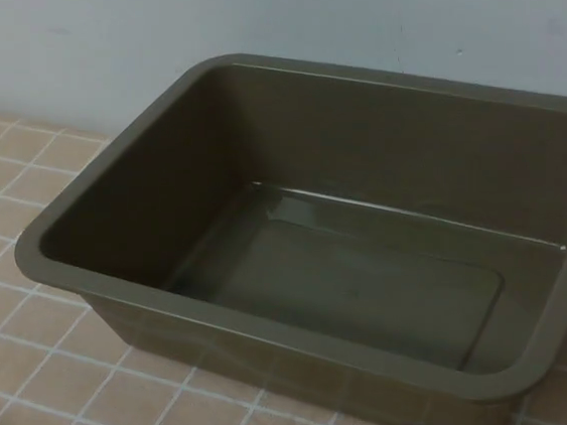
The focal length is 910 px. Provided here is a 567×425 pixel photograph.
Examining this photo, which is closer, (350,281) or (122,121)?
(350,281)

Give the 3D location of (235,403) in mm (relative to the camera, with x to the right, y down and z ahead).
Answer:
(-28, 110, 521)

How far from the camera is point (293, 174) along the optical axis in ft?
2.137

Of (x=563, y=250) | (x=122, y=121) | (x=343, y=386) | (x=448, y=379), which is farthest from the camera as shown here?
(x=122, y=121)

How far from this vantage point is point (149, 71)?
0.692 m

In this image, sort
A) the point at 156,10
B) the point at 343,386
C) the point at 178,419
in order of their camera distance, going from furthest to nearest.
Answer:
1. the point at 156,10
2. the point at 178,419
3. the point at 343,386

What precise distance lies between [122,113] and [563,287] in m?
0.424

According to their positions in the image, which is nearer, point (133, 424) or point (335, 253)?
point (133, 424)

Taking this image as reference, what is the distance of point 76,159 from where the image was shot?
74.3 centimetres

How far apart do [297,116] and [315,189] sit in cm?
5.9

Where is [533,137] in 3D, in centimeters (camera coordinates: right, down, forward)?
(14.8, -4.5, 54.0)

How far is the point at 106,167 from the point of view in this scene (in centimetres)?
56.7

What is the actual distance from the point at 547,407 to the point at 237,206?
0.271m

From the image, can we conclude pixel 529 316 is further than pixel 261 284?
No

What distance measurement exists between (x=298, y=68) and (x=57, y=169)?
23.8cm

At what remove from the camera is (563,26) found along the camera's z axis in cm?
50.8

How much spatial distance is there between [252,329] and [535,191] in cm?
22.1

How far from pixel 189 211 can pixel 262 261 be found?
6.3 cm

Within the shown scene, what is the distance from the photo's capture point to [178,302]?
46.1 centimetres

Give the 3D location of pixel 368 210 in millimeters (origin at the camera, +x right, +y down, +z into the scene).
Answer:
(59, -1, 630)

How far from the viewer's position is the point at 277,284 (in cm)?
59.0

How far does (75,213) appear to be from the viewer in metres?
0.546

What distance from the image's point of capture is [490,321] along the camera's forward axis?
53.4 cm
